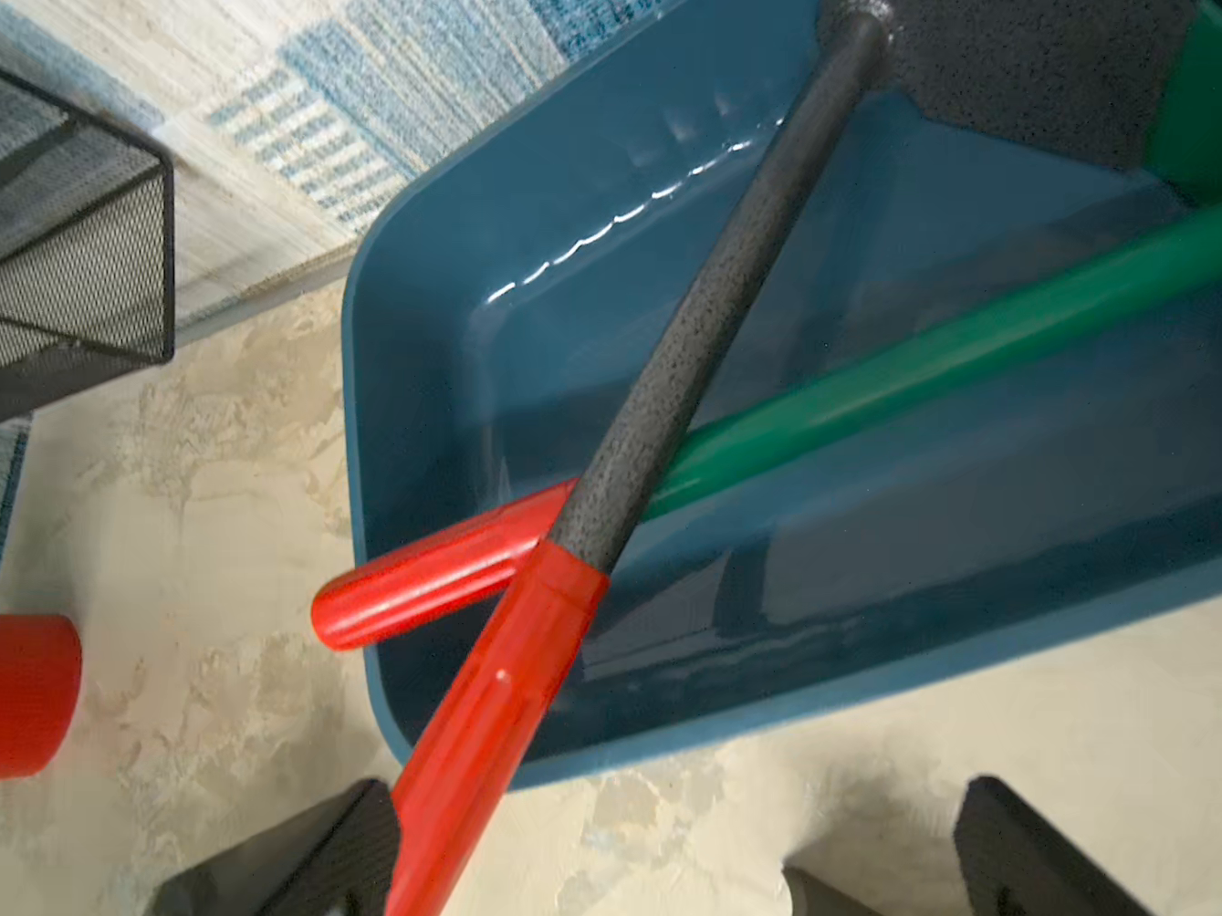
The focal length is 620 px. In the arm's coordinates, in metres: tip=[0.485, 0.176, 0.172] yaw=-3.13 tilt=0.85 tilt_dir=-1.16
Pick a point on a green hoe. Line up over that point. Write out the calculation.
Green hoe: pixel (946, 348)
Spot straight below the gripper: (845, 740)
Offset right in the image ≈ 0.049 m
Offset up in the image ≈ 0.114 m
Image right, in the arm's axes = (cos(yaw), sin(yaw)) = (cos(-3.13), sin(-3.13)) = (-1.000, -0.012)
Image up, in the arm's axes = (-sin(yaw), cos(yaw)) = (0.012, -1.000)
Move = offset right * image right + offset up * image up = 0.049 * (-1.000, -0.012) + 0.114 * (0.012, -1.000) = (-0.048, -0.115) m
Target = tip + move = (0.485, 0.176) + (-0.048, -0.115) = (0.437, 0.061) m
Distance to move = sqrt((-0.048)^2 + (-0.115)^2) = 0.125 m
Lined up before the move (within 0.02 m)? 0.125 >= 0.02, so no
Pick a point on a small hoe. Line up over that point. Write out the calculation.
Small hoe: pixel (720, 292)
Spot straight below the gripper: (845, 740)
Offset right in the image ≈ -0.016 m
Offset up in the image ≈ 0.133 m
Image right, in the arm's axes = (cos(yaw), sin(yaw)) = (cos(-3.13), sin(-3.13)) = (-1.000, -0.012)
Image up, in the arm's axes = (-sin(yaw), cos(yaw)) = (0.012, -1.000)
Move = offset right * image right + offset up * image up = -0.016 * (-1.000, -0.012) + 0.133 * (0.012, -1.000) = (0.018, -0.133) m
Target = tip + move = (0.485, 0.176) + (0.018, -0.133) = (0.503, 0.043) m
Distance to move = sqrt(0.018^2 + (-0.133)^2) = 0.134 m
Lined up before the move (within 0.02 m)? 0.134 >= 0.02, so no
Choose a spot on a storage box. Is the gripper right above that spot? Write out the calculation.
Storage box: pixel (568, 244)
Spot straight below the gripper: (845, 740)
Offset right in the image ≈ -0.119 m
Offset up in the image ≈ 0.219 m
Image right, in the arm's axes = (cos(yaw), sin(yaw)) = (cos(-3.13), sin(-3.13)) = (-1.000, -0.012)
Image up, in the arm's axes = (-sin(yaw), cos(yaw)) = (0.012, -1.000)
Move = offset right * image right + offset up * image up = -0.119 * (-1.000, -0.012) + 0.219 * (0.012, -1.000) = (0.122, -0.218) m
Target = tip + move = (0.485, 0.176) + (0.122, -0.218) = (0.607, -0.042) m
Distance to move = sqrt(0.122^2 + (-0.218)^2) = 0.250 m
Lined up (within 0.02 m)? 0.250 >= 0.02, so no
